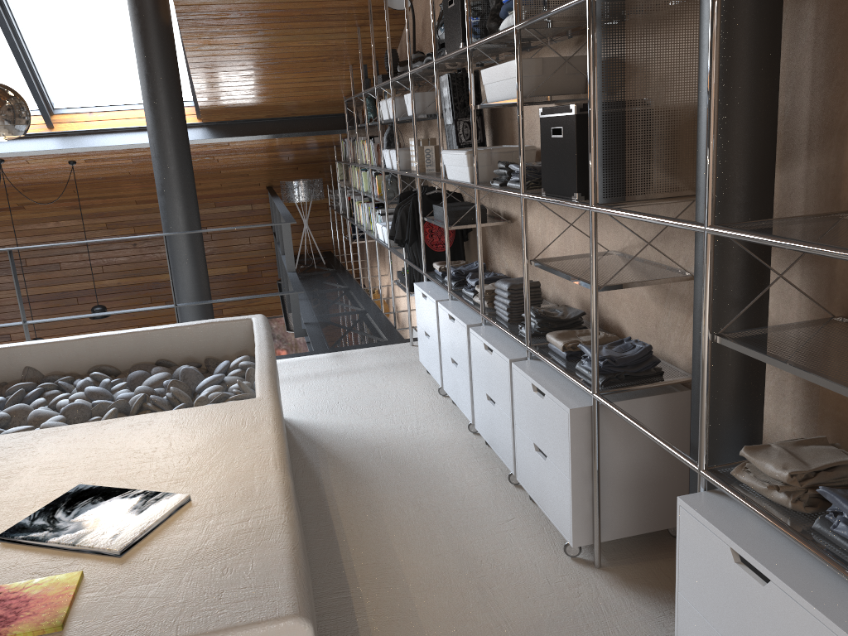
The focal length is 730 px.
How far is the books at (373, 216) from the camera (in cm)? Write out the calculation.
Edge pixels: (375, 203), (373, 230)
Real size: about 24.5 cm
Apparent size = sqrt((375 - 373)^2 + (230 - 203)^2) = 27 px
Distance from the camera = focal length * real size / apparent size = 730 * 24.5 / 27 = 662.4 cm
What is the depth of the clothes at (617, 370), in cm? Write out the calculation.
Edge pixels: (576, 368), (658, 363)
Real size: about 27.2 cm
Apparent size = sqrt((658 - 576)^2 + (368 - 363)^2) = 82 px
Distance from the camera = focal length * real size / apparent size = 730 * 27.2 / 82 = 242.1 cm
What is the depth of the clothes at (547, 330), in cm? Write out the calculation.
Edge pixels: (518, 328), (587, 328)
Real size: about 28.1 cm
Apparent size = 587 - 518 = 69 px
Distance from the camera = focal length * real size / apparent size = 730 * 28.1 / 69 = 297.3 cm
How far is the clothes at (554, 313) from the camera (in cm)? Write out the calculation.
Edge pixels: (530, 311), (585, 313)
Real size: about 22.3 cm
Apparent size = sqrt((585 - 530)^2 + (313 - 311)^2) = 55 px
Distance from the camera = focal length * real size / apparent size = 730 * 22.3 / 55 = 296.0 cm
